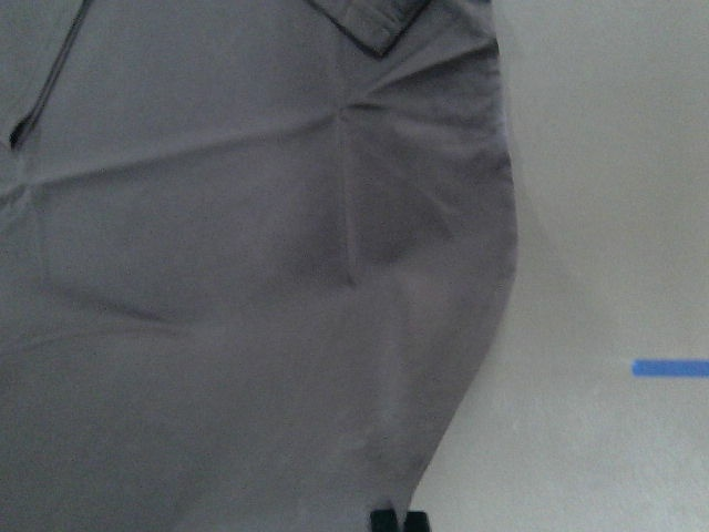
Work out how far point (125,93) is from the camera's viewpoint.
396 millimeters

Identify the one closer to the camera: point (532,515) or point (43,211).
Point (532,515)

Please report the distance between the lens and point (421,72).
329 millimeters

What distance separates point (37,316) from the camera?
408 millimeters

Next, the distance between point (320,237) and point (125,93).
196 millimeters

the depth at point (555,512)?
317 millimeters

